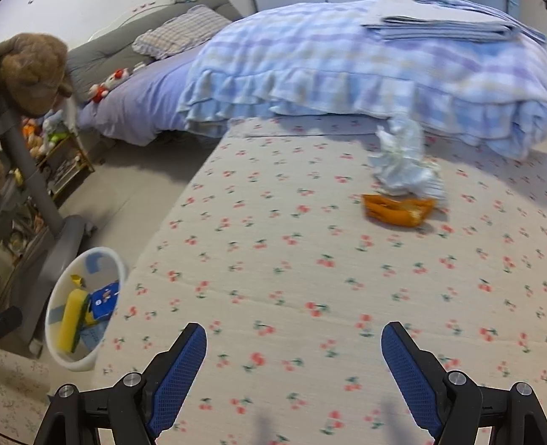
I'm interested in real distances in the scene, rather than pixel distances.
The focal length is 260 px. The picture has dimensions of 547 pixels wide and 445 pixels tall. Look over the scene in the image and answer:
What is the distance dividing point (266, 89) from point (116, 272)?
0.377m

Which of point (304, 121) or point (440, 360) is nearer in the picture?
point (440, 360)

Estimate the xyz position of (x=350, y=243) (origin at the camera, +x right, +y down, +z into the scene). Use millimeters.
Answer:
(72, 18, 233)

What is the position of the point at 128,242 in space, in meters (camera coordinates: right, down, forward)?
(-0.509, 0.054, 0.808)

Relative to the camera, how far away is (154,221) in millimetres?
835

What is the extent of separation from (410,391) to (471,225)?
22.0 centimetres

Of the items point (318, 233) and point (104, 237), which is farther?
point (104, 237)

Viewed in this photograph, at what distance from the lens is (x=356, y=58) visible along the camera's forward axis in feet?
0.930

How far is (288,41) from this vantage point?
0.348 m

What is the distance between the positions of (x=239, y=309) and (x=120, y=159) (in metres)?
1.494

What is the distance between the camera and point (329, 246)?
0.776 feet

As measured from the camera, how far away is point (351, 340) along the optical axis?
0.576 feet

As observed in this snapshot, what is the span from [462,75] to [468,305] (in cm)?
26.6

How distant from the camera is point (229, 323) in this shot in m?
0.208

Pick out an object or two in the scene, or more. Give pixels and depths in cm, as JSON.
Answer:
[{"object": "cherry-print table", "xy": [293, 263], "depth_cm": 23.3}, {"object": "crumpled wrapper", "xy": [404, 171], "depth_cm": 23.0}]

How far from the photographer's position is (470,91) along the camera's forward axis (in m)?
0.213

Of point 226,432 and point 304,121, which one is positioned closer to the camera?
point 226,432

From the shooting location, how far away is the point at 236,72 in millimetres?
413
